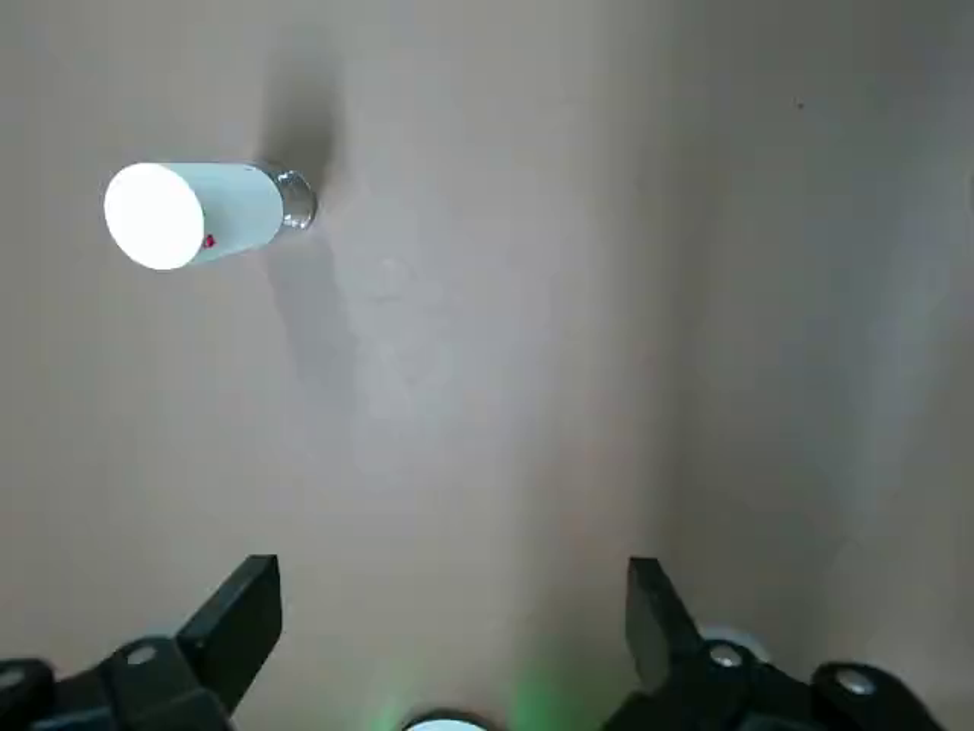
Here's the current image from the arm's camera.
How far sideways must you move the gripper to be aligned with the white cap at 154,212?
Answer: Left by 18.5 centimetres.
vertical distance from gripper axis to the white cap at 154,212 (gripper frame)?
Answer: Up by 11.9 centimetres.
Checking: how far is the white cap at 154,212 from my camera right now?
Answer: 33.2 centimetres.
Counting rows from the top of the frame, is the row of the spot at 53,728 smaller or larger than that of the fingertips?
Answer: Larger.
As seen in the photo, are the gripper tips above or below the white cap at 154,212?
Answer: Below.
